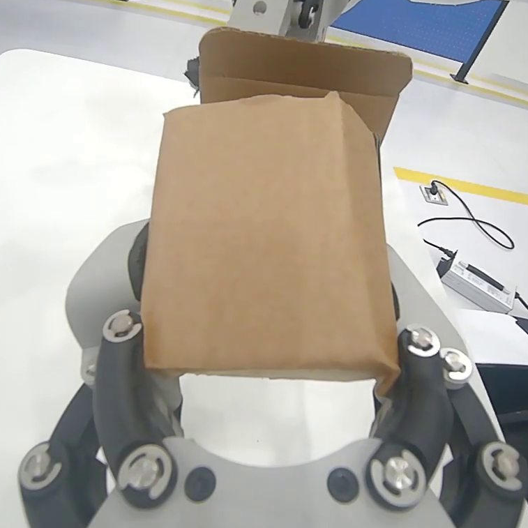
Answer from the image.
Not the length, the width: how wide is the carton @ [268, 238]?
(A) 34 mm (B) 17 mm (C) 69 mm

C

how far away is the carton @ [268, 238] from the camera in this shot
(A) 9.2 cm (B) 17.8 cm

A

